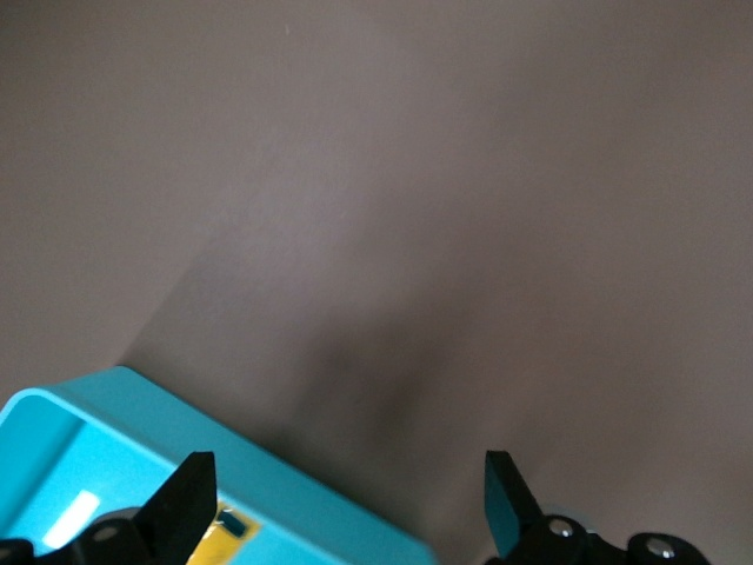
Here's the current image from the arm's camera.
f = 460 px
Need to know: does aligning with the blue bin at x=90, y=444 require a leftward move of the jaws? (Y/N)
Y.

How far is the blue bin beyond where the jaws currently end, along the gripper axis, in inches?
6.2 inches.

